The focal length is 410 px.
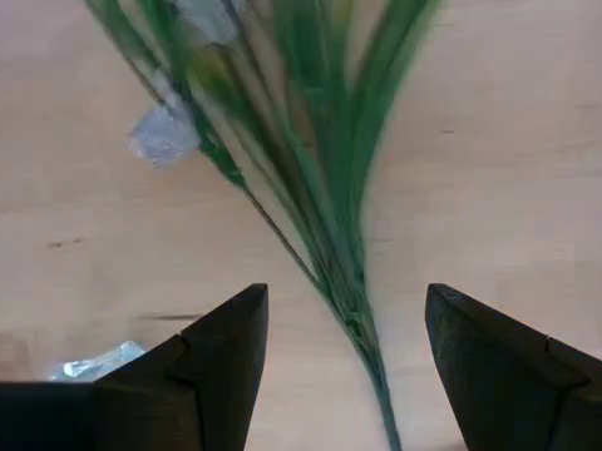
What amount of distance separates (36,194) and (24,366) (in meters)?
0.090

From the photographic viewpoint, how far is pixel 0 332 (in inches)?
7.06

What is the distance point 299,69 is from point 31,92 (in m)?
0.092

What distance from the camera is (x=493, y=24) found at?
137 millimetres

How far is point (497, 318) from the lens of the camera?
3.19 inches

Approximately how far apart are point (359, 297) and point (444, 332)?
0.294 ft

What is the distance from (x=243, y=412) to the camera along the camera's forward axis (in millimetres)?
85

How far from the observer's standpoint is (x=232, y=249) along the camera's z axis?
0.552 feet

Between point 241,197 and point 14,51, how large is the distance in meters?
0.089

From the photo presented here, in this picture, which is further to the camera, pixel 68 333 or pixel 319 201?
pixel 68 333

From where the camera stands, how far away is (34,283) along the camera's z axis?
0.170 meters

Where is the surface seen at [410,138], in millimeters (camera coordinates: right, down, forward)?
(41, -33, 153)

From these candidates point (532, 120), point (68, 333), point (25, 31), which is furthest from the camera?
point (68, 333)

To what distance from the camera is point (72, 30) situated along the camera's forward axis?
131 millimetres

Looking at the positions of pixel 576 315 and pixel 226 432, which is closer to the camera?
pixel 226 432

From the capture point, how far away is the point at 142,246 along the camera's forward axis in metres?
0.165

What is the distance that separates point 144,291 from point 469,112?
149 mm

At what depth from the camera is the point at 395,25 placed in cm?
13.5

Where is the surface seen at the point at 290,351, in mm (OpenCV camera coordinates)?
(-5, 60, 193)

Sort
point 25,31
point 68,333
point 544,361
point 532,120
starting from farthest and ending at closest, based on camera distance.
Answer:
point 68,333 → point 532,120 → point 25,31 → point 544,361

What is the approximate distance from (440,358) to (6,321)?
18.4 centimetres

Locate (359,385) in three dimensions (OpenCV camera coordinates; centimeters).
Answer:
(3.0, 8.1, 20.5)

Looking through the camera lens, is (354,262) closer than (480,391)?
No
